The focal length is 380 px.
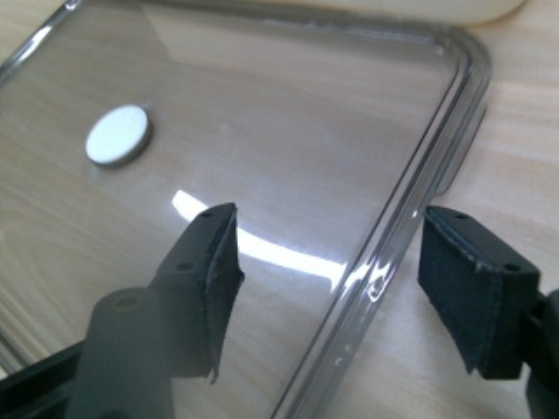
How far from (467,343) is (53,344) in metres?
0.152

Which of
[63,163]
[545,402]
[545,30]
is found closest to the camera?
[545,402]

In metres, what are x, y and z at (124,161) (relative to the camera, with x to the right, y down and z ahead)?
(-0.076, -0.024, 0.191)

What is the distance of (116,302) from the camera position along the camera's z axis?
0.067 metres

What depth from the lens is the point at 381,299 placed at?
0.120 meters

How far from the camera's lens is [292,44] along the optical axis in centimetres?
19.2

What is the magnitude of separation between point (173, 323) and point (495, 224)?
0.103 meters

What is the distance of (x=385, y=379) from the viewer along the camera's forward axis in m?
0.109

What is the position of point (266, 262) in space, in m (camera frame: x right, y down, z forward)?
(-0.005, 0.020, 0.140)

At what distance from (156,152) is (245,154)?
0.162 ft

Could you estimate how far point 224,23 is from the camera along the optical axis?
0.722 ft

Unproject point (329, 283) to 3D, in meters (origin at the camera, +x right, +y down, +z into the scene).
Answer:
(0.017, 0.025, 0.128)

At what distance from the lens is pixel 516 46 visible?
148 millimetres

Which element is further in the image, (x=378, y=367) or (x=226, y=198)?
(x=226, y=198)

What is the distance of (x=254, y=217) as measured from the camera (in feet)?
0.496

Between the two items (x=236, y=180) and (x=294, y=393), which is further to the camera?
(x=236, y=180)

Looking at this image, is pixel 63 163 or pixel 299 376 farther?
pixel 63 163

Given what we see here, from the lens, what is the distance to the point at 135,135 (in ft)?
0.629

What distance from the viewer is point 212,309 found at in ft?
0.241

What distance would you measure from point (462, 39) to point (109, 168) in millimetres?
176

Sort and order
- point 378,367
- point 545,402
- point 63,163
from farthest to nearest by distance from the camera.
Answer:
1. point 63,163
2. point 378,367
3. point 545,402

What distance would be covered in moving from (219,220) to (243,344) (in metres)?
0.056

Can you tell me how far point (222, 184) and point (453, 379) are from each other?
0.112 meters
